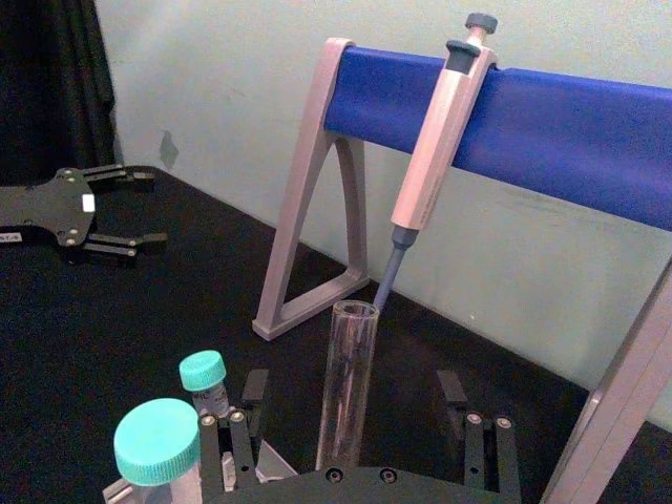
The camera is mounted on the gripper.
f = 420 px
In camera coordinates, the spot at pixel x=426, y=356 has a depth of 42 cm.
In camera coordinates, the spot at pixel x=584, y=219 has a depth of 35 cm.
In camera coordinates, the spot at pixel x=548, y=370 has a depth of 41 cm.
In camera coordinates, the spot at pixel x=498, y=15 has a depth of 35 cm.
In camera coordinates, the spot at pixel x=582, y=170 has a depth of 23 cm.
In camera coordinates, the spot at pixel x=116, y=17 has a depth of 75 cm.
